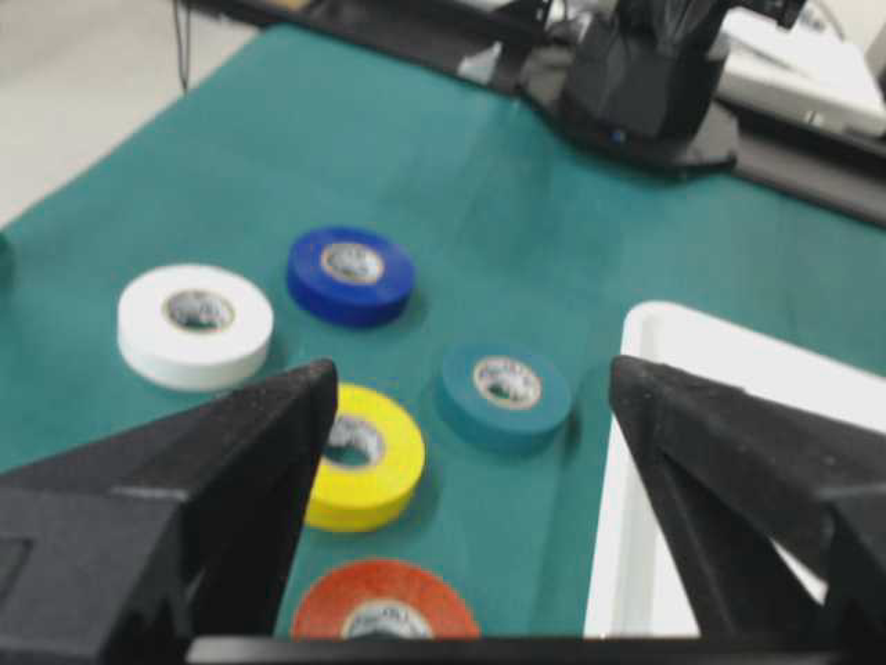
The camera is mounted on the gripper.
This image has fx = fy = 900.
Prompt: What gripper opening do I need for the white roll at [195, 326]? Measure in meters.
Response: 0.074 m

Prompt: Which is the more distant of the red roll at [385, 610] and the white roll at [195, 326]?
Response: the white roll

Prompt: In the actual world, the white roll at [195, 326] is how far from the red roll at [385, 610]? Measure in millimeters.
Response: 198 mm

